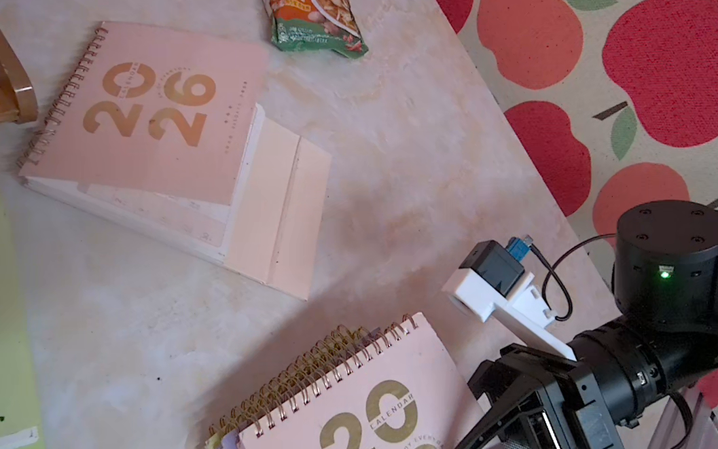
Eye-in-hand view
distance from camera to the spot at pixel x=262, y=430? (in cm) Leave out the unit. 26.2
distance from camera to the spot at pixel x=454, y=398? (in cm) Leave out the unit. 32.3
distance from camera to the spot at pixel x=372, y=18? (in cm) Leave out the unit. 60.3
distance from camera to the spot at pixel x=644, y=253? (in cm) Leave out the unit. 26.1
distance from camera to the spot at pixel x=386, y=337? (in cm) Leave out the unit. 32.0
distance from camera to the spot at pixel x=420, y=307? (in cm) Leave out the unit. 44.0
